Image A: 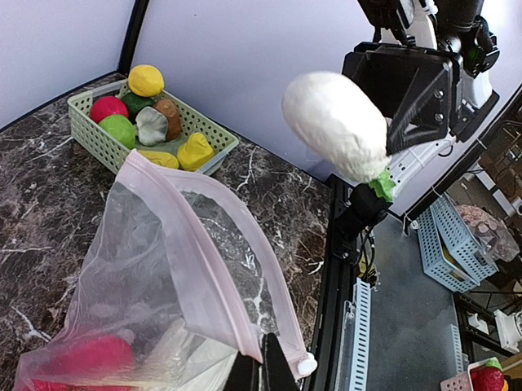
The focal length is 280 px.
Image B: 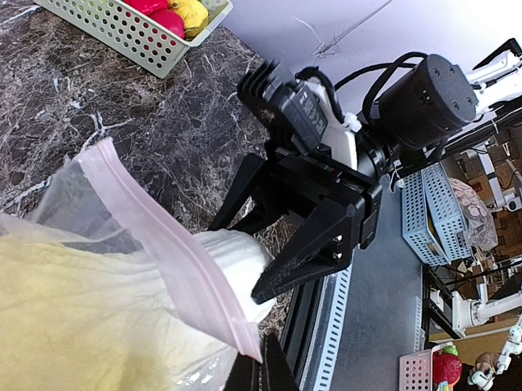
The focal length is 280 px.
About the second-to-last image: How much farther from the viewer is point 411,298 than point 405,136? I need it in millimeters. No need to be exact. About 414 millimetres.
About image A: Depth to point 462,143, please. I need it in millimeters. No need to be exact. About 622 millimetres.
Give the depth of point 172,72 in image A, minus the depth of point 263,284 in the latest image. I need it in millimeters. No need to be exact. 593 millimetres.
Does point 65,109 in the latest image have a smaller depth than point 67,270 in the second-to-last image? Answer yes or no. Yes.
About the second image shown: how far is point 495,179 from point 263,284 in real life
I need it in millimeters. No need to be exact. About 797 millimetres.
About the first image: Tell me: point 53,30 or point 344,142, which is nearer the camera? Point 344,142.
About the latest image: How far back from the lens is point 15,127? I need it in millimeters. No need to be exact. About 218 millimetres.
